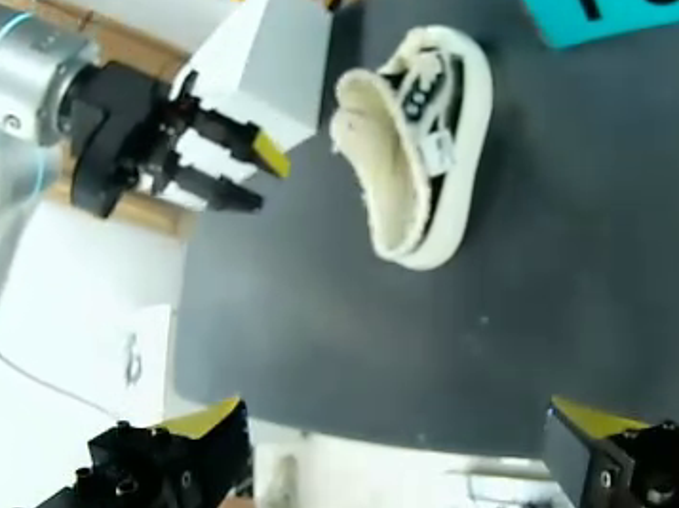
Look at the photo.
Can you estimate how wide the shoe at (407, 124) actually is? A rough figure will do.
About 143 mm
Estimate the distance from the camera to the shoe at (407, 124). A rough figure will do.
About 305 mm
